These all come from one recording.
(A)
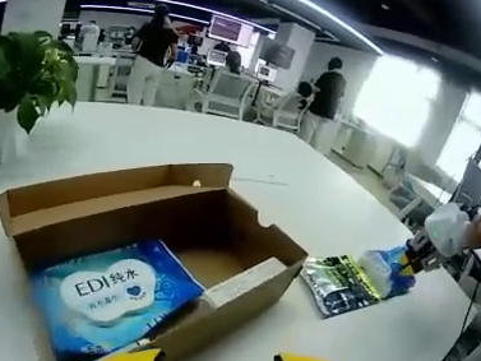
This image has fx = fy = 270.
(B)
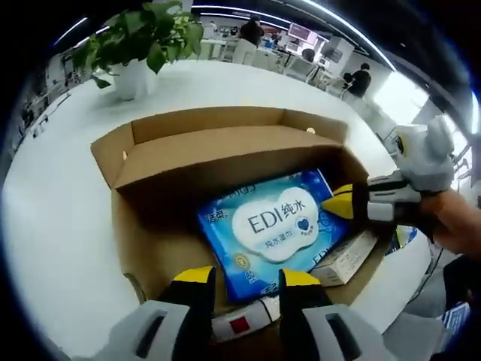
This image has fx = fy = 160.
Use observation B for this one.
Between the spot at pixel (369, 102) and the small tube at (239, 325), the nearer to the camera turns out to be the small tube at (239, 325).
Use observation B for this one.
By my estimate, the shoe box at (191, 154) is 0.13 m from the camera.
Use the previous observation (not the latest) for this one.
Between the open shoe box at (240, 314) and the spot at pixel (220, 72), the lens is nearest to the open shoe box at (240, 314).
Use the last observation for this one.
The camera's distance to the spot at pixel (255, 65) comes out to 1.99 m.
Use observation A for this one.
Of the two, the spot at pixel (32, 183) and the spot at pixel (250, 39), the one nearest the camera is the spot at pixel (32, 183).
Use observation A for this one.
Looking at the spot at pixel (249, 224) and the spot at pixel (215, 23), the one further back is the spot at pixel (215, 23).
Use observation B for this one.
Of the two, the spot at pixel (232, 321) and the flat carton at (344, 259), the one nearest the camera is the spot at pixel (232, 321).
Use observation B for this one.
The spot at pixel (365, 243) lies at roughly 0.15 m from the camera.
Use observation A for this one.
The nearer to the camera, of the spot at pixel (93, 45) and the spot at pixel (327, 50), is the spot at pixel (93, 45).
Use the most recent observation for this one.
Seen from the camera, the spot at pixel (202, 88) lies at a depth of 0.38 m.
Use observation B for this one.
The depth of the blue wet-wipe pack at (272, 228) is 0.16 m.
